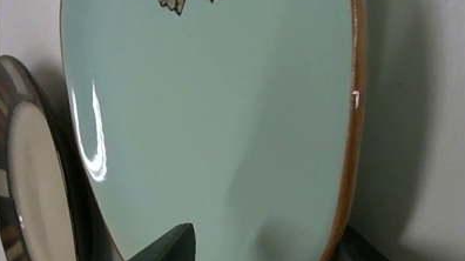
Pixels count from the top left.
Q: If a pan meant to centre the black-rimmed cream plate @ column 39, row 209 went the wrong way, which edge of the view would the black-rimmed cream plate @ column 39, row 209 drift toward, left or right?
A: left
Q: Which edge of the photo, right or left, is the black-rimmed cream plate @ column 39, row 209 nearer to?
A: left
